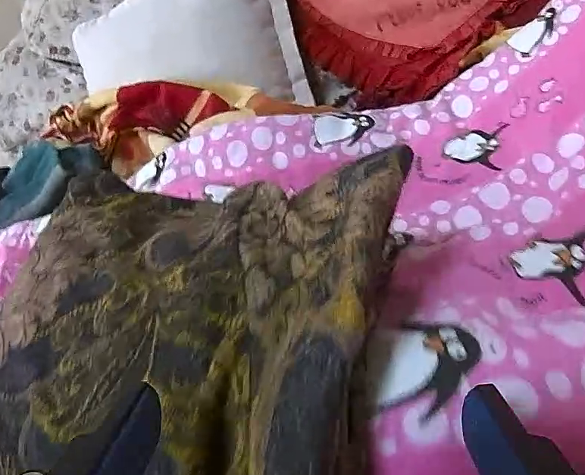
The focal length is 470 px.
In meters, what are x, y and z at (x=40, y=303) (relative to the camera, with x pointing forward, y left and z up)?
(0.212, 0.130, -0.032)

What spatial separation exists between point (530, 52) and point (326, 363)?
11.62 inches

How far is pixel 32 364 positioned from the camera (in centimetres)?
18.2

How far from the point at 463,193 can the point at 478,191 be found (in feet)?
0.033

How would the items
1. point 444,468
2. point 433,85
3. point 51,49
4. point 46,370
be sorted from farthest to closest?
1. point 51,49
2. point 433,85
3. point 46,370
4. point 444,468

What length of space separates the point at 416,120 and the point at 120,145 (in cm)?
45.0

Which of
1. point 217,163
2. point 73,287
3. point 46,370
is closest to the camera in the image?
point 46,370

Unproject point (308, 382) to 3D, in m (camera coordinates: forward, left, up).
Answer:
(0.134, -0.005, -0.043)

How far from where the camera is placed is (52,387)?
0.551 ft

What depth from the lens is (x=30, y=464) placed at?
0.149 m

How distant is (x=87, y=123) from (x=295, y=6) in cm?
37.3

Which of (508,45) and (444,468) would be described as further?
(508,45)

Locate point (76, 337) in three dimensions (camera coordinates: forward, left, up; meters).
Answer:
(0.185, 0.095, -0.043)

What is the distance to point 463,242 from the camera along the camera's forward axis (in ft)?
0.795

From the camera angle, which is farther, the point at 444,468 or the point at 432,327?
the point at 432,327

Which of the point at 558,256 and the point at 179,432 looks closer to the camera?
the point at 179,432

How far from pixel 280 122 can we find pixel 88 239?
194 mm

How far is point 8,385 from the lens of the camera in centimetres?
17.8

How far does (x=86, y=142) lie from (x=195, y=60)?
215 millimetres

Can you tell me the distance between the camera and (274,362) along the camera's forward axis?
0.150 metres

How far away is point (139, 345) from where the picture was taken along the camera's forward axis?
0.170 metres

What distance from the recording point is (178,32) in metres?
0.624

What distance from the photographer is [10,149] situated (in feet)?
2.922
